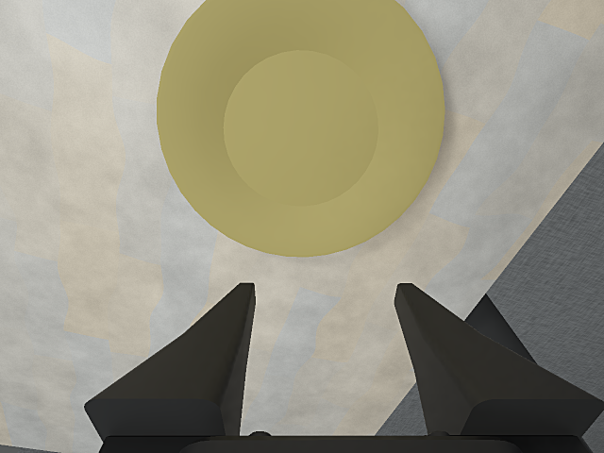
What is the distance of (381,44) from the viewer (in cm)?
22.5

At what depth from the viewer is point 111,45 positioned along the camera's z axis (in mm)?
235

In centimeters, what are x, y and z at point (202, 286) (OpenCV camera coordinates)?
(-10.6, 6.4, 34.8)

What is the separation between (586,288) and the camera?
1466 mm

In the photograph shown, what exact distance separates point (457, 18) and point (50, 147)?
329 mm

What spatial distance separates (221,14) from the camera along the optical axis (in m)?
0.213

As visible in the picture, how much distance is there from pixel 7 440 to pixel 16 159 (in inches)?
19.14

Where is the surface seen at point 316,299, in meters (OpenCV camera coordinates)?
(0.016, 0.080, 0.359)

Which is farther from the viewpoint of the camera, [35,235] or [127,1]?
[35,235]

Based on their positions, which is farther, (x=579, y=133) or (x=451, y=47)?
(x=579, y=133)

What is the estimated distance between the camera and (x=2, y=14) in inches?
8.85

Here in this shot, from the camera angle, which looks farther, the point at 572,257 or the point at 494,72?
the point at 572,257

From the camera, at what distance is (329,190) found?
0.948ft

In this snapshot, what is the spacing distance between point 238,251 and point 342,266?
10.6cm

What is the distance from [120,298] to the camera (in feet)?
1.168

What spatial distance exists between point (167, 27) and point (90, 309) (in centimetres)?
30.1

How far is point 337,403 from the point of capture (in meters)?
0.457
